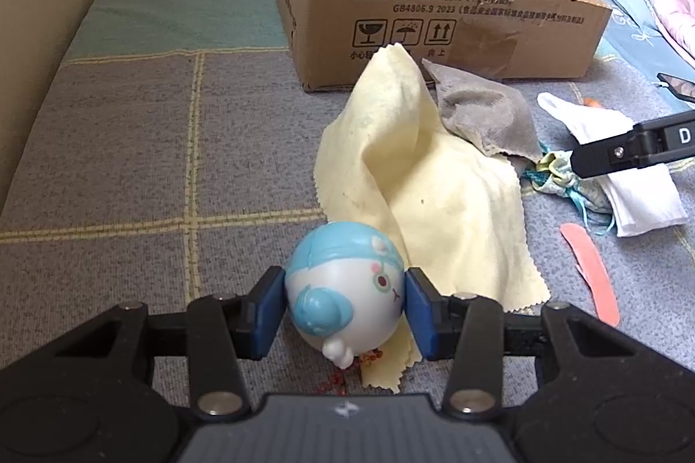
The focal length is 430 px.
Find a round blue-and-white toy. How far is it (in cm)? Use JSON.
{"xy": [346, 296], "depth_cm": 12.3}
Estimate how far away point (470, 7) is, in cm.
25.2
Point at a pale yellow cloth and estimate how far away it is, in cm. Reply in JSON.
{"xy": [390, 169], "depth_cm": 20.8}
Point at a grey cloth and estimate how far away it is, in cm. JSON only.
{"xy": [483, 111], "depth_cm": 23.0}
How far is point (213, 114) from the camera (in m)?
0.248
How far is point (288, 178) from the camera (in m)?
0.222
